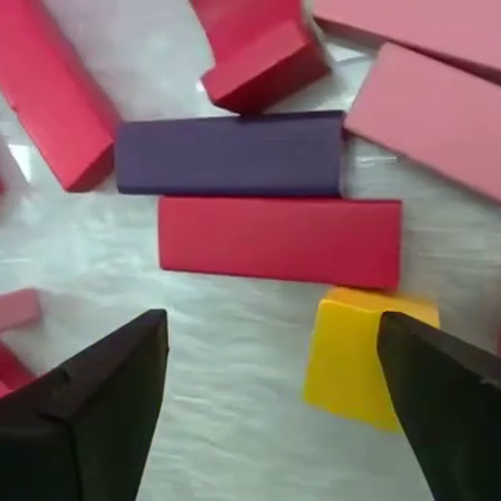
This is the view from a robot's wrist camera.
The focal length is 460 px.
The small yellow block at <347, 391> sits 0.116 m from the camera.
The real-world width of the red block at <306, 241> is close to 0.024 m.
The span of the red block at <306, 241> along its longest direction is 0.075 m.
